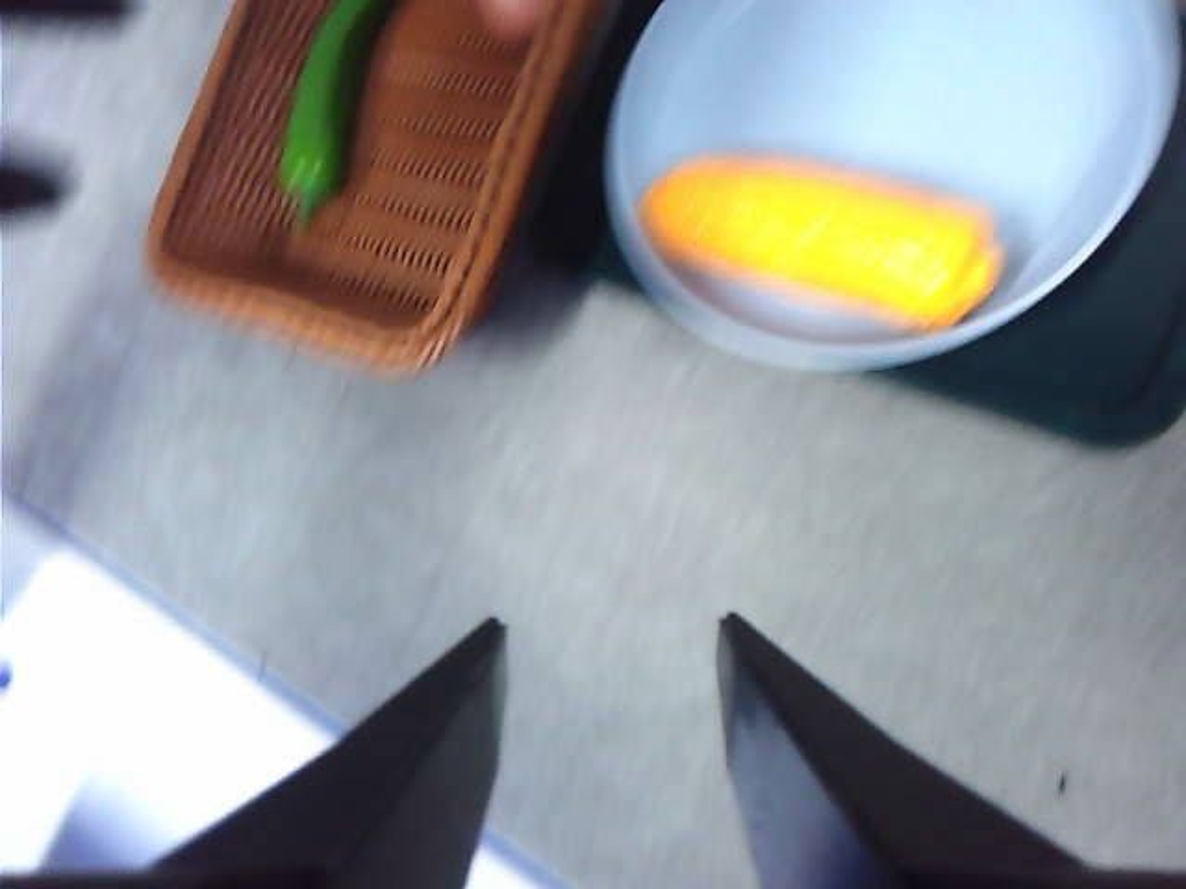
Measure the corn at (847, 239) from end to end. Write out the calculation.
Actual size ≈ 13.2 cm
Opposite edges: (656, 184), (995, 282)
Apparent size = √((995 − 656)² + (282 − 184)²) = 353 px
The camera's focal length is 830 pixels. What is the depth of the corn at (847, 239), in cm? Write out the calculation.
Distance = focal length × actual size ÷ apparent size = 830 × 13.2 ÷ 353 = 31.0 cm
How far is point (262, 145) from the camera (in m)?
0.438
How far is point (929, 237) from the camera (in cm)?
28.4
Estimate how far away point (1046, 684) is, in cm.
28.7
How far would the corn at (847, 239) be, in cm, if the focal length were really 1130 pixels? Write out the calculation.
Distance = focal length × actual size ÷ apparent size = 1130 × 13.2 ÷ 353 = 42.3 cm
